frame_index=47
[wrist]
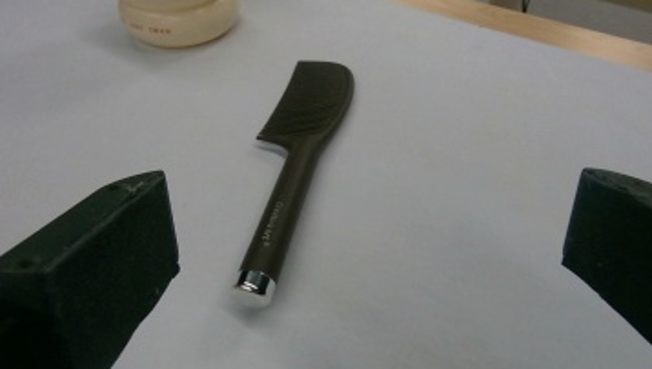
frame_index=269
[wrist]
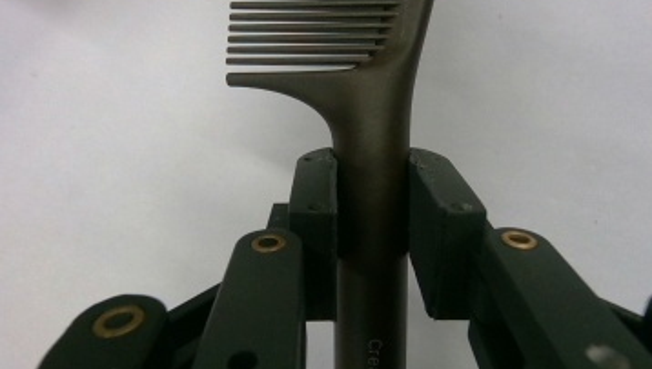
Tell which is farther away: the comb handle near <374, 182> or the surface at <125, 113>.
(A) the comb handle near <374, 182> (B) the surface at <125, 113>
B
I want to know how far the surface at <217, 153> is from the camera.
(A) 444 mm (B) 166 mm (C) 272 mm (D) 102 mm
B
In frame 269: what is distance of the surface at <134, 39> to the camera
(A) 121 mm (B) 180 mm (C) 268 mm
B
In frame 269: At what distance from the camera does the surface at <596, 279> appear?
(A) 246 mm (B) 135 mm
B
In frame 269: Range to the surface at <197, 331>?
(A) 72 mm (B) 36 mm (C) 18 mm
A
